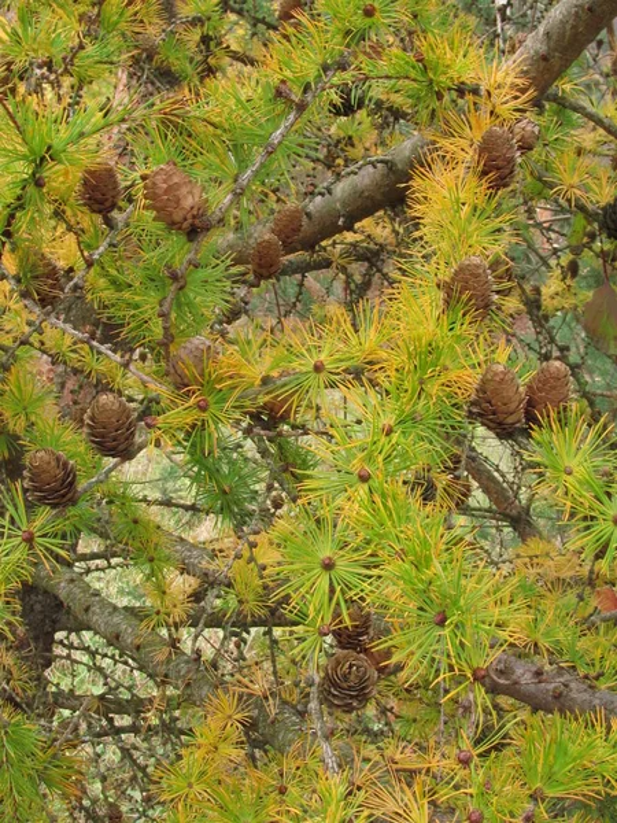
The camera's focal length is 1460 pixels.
Hey, how wide's the pine cone @ <176, 199>? (Unit: inches) Roughly is fine. Use a full sentence.
Answer: The estimated width of the pine cone @ <176, 199> is 1 inch.
What's the range from the camera to the pine cone @ <176, 199>? (Unit: inches) Roughly is fine. Use a full sentence.
Answer: From where the picture was taken, the pine cone @ <176, 199> is about 27 inches away.
